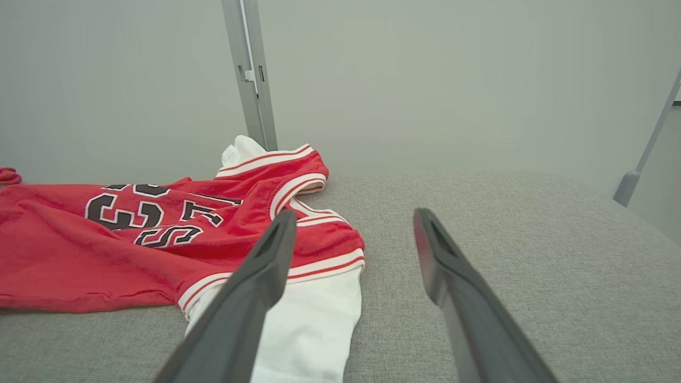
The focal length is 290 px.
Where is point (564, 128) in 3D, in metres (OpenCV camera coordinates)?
(0.557, -0.157, 0.717)

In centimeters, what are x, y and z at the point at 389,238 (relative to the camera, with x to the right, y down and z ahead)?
(5.2, 5.1, 31.4)

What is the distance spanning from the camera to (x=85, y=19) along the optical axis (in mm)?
670

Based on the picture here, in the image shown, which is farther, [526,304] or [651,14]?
[651,14]

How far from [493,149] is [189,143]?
0.808 meters

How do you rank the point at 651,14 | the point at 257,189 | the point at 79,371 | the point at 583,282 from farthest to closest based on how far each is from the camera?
the point at 651,14 → the point at 257,189 → the point at 583,282 → the point at 79,371

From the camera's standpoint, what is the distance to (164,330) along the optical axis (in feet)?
0.734

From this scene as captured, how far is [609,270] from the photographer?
27.2 centimetres

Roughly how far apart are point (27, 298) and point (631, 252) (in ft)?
1.889

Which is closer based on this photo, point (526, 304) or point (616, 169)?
point (526, 304)

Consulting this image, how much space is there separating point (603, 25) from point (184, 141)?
1038mm

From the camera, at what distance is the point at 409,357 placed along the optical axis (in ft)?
0.668

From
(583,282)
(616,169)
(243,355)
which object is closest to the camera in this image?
(243,355)

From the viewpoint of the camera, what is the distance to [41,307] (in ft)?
0.782

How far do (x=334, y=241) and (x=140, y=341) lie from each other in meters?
0.169

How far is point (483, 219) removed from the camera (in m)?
0.344

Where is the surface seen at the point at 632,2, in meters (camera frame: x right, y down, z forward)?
(0.619, -0.402, 0.584)

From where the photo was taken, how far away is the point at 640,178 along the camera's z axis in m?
0.759

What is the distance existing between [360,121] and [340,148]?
87 mm

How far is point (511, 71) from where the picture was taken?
668 millimetres

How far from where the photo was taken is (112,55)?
0.707 metres

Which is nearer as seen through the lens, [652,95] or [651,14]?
[651,14]

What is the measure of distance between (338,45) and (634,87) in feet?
2.295
